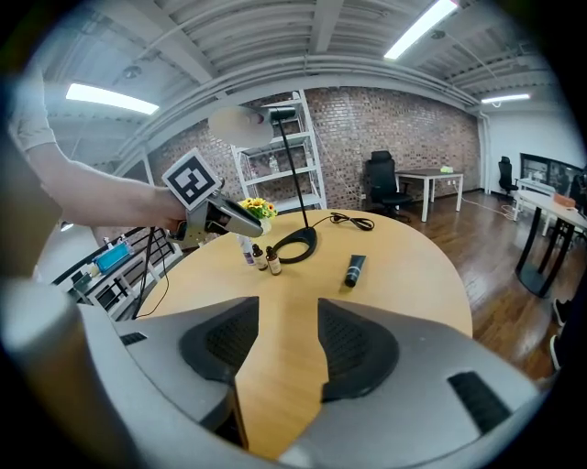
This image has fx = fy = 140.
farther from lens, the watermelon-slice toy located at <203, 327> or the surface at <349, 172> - not in this picture
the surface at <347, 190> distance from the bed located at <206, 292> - not in frame
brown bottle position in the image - <259, 257>
